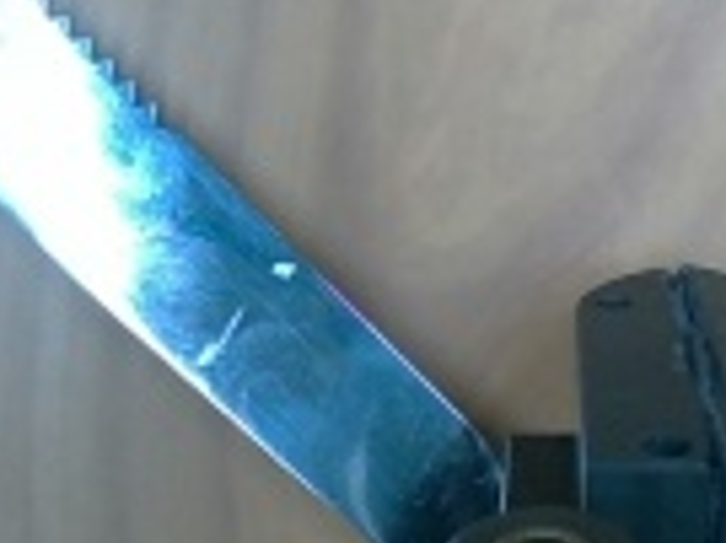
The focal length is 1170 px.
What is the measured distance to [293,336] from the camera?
0.109 meters

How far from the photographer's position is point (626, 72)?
4.21 inches

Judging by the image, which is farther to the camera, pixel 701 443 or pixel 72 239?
pixel 72 239

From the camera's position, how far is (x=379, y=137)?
0.109 m

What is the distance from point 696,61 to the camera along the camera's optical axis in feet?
0.349

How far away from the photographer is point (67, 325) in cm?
11.2

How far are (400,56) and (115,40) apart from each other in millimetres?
25

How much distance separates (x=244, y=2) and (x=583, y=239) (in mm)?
36

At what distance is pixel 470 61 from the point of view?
0.356 ft

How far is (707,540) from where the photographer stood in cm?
7.5

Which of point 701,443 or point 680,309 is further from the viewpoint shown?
point 680,309

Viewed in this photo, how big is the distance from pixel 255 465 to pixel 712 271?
0.046 metres

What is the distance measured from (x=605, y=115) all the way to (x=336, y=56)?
0.025m

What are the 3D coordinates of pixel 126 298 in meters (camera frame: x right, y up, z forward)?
(-0.020, -0.003, 0.111)

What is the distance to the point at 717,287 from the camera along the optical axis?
103mm

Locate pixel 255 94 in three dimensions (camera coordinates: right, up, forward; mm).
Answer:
(-9, 15, 110)

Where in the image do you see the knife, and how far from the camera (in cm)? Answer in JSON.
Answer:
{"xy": [99, 174], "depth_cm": 11.1}

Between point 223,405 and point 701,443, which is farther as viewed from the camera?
point 223,405
